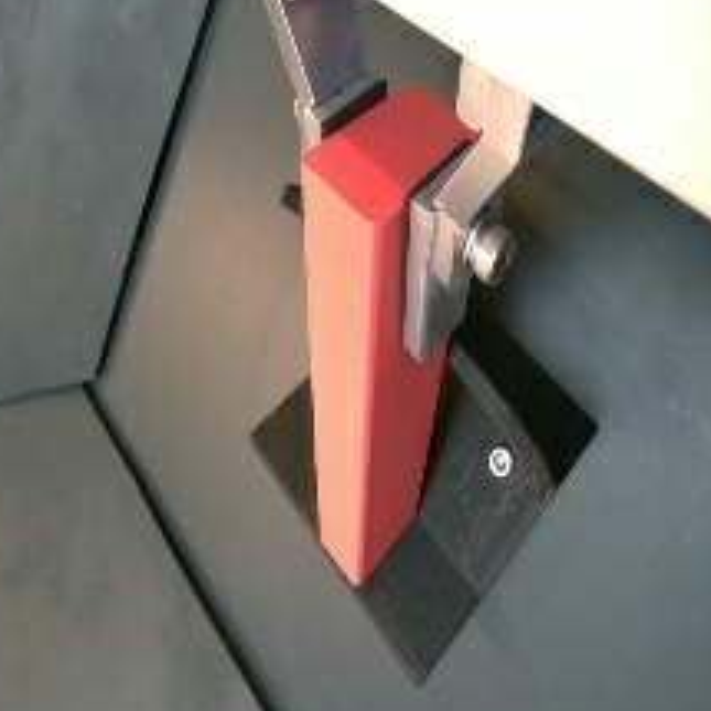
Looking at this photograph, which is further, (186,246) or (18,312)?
(18,312)

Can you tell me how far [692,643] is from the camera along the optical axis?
18.9cm

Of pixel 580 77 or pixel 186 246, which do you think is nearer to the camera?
pixel 580 77

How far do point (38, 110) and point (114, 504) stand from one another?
0.196 metres

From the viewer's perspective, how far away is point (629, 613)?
0.659ft

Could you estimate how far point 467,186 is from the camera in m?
0.109

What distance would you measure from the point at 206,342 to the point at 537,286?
0.671ft

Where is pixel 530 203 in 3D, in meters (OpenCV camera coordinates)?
(0.073, -0.047, 0.214)

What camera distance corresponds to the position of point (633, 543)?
19.9cm

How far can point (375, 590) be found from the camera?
0.229 m

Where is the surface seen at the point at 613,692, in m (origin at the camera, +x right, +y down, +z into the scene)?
(0.107, 0.105, 0.206)

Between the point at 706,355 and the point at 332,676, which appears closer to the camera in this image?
the point at 706,355

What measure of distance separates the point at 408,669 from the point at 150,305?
24.9cm

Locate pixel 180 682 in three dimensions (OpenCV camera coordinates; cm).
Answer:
(-10.9, 15.3, 31.5)

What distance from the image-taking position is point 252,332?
305 millimetres

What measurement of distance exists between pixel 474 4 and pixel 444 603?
0.637ft

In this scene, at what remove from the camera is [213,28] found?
307 millimetres

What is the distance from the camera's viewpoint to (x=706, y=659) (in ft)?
0.614

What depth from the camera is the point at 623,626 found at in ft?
0.664

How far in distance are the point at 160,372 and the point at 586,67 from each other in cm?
33.1

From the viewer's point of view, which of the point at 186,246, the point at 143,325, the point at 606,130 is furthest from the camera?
the point at 143,325

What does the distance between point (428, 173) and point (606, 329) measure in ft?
0.384

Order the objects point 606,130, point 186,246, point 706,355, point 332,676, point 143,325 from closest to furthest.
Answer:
point 606,130 < point 706,355 < point 332,676 < point 186,246 < point 143,325
